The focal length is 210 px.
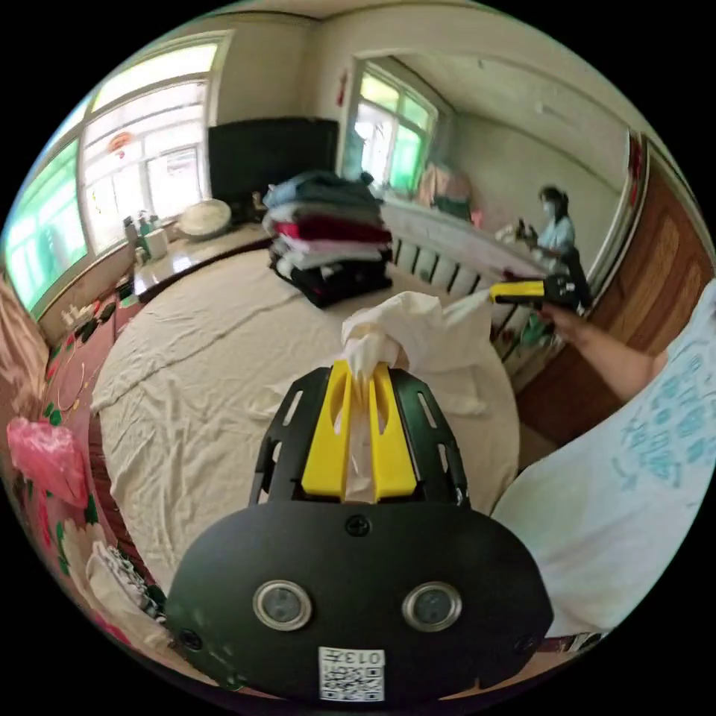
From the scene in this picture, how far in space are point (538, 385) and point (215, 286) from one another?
1721 millimetres

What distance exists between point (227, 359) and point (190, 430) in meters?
0.185

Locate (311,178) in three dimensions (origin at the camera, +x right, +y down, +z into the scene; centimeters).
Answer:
(-12.1, -44.3, 37.6)

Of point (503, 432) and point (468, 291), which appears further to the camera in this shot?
point (468, 291)

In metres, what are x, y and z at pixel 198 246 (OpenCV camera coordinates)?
(-0.842, -0.603, 0.779)

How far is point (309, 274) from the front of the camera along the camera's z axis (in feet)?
1.653

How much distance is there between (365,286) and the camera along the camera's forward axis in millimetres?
644

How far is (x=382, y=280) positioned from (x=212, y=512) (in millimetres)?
761

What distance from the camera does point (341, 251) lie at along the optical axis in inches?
20.72

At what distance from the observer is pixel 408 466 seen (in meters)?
0.067

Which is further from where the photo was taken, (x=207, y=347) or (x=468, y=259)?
(x=468, y=259)

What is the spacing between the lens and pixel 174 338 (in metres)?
0.437

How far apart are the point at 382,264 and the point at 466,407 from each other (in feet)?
1.646

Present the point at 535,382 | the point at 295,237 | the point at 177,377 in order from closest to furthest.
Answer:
the point at 177,377 < the point at 295,237 < the point at 535,382

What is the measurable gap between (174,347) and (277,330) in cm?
29.3

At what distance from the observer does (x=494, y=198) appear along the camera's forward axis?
98.64 inches

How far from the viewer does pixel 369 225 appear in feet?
1.760

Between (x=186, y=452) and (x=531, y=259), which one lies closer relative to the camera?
(x=186, y=452)

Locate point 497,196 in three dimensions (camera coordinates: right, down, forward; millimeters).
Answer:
(2336, -2886, 2455)

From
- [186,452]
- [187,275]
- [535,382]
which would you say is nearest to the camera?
[186,452]

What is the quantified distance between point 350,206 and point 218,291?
50.6cm

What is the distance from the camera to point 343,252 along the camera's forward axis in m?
0.531

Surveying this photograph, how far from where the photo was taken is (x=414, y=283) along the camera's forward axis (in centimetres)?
78.7
